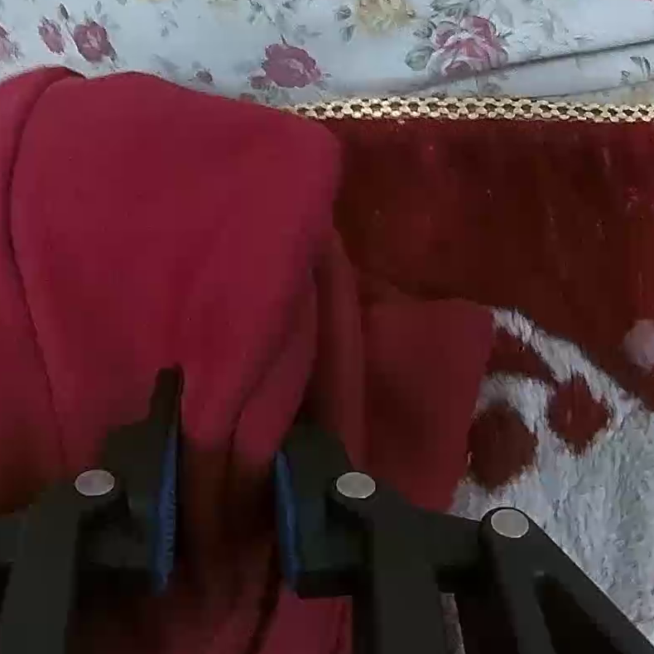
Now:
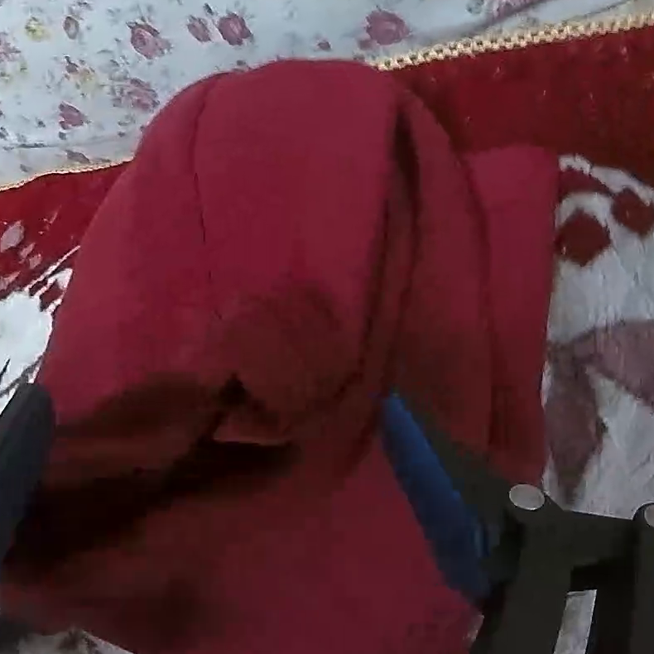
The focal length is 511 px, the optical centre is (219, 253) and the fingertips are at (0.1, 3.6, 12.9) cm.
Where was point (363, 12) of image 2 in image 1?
[261, 43]
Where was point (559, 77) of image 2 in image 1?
[513, 174]
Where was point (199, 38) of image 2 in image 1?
[51, 47]
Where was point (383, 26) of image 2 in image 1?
[286, 63]
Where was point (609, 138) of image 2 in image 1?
[568, 285]
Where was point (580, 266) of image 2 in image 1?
[486, 490]
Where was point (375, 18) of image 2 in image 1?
[277, 52]
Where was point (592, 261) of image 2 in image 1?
[503, 484]
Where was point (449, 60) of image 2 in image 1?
[367, 120]
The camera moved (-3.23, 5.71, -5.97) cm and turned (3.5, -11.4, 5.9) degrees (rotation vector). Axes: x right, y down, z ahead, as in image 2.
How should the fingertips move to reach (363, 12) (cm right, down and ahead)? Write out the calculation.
Match in image 1: (261, 43)
Lens distortion: too large to triangulate
Depth ~ 25.8 cm
Right of the camera ~ 8.1 cm
Down from the camera ~ -13.6 cm
From the fingertips = (right, down, depth) - fingertips = (8.1, -13.6, 25.8) - (0.1, 3.6, 12.9) = (8.0, -17.2, 12.9) cm
Between the fingers? no
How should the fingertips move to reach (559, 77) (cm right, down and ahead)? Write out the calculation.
Match in image 1: (513, 174)
Lens distortion: too large to triangulate
Depth ~ 20.6 cm
Right of the camera ~ 17.3 cm
Down from the camera ~ -8.9 cm
From the fingertips = (right, down, depth) - fingertips = (17.3, -8.9, 20.6) - (0.1, 3.6, 12.9) = (17.2, -12.5, 7.7) cm
Between the fingers? no
